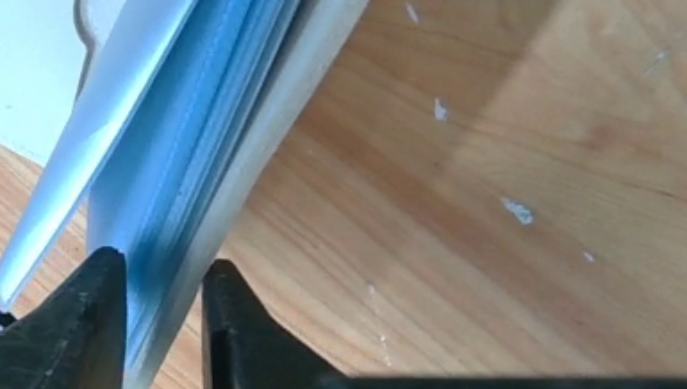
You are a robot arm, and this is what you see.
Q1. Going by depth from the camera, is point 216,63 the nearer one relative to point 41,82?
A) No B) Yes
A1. B

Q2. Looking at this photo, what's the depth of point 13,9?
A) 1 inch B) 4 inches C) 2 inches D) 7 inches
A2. D

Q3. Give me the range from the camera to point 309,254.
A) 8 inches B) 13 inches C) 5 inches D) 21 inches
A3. A

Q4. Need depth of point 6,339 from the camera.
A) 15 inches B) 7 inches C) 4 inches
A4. C

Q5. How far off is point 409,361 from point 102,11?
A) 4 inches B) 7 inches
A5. A

